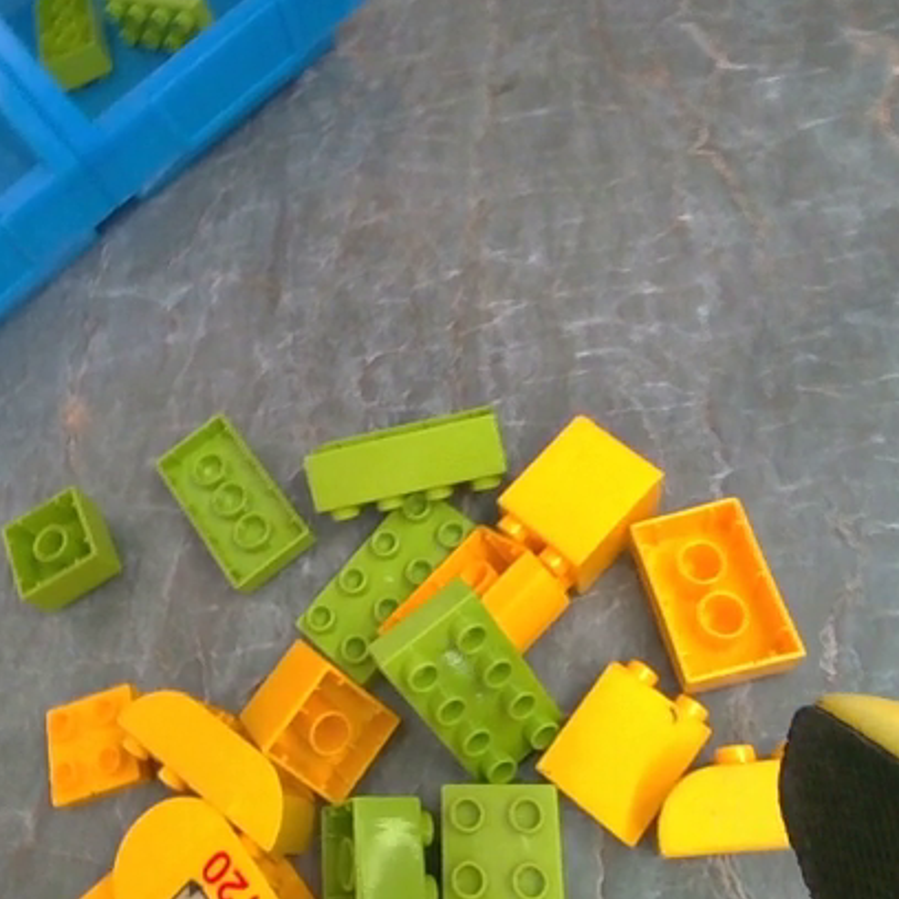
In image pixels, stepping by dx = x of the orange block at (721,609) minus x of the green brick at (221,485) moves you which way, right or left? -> right
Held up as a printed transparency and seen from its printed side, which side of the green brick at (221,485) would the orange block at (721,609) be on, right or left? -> right
